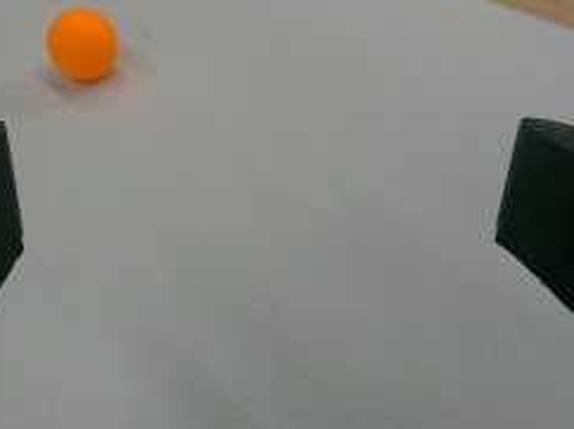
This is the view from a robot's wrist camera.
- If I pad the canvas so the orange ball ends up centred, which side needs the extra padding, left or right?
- Left.
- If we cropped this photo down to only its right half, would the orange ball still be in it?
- No.
